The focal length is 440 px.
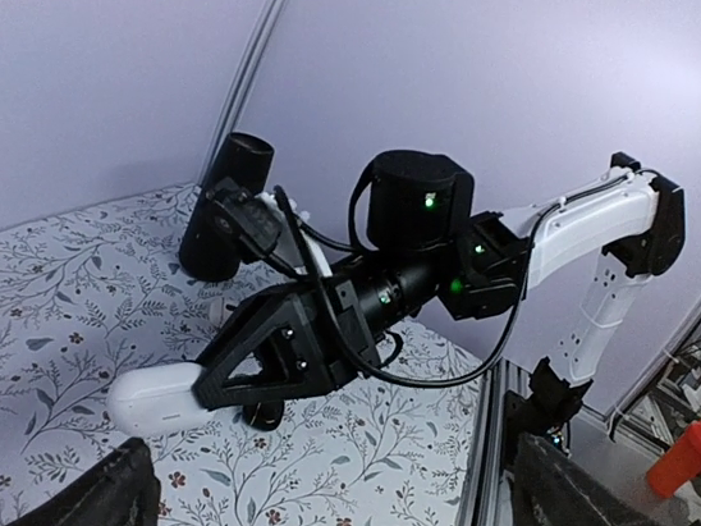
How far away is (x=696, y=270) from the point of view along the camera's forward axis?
0.639 metres

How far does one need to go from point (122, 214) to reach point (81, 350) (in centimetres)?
32.5

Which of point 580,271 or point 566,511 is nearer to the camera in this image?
point 566,511

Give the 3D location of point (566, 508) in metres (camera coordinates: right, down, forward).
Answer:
(0.045, 0.051, 0.074)

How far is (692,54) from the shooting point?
53.4cm

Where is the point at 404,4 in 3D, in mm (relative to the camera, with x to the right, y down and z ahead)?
(102, -466, 691)

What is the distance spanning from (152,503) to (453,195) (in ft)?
0.837

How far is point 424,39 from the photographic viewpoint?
700 millimetres

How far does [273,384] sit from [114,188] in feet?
1.959

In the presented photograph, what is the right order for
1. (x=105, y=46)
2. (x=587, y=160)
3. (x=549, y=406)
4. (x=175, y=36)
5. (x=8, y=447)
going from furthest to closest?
(x=587, y=160), (x=175, y=36), (x=549, y=406), (x=105, y=46), (x=8, y=447)

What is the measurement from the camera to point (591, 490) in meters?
0.073

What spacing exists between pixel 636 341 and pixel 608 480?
0.897 feet

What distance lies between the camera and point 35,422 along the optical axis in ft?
1.021

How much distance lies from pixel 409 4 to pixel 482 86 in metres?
0.201

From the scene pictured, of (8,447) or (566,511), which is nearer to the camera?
(566,511)

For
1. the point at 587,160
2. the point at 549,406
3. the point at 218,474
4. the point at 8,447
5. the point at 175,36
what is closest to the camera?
the point at 8,447

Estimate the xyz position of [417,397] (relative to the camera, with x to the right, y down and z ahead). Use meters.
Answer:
(0.099, 0.197, 0.617)

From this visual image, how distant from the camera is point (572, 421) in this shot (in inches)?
28.57

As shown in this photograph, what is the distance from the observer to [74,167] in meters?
0.564

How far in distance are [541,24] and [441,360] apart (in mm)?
604

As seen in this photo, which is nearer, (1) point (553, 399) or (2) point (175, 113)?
(1) point (553, 399)

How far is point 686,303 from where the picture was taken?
663mm

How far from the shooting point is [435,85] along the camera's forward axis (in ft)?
2.358
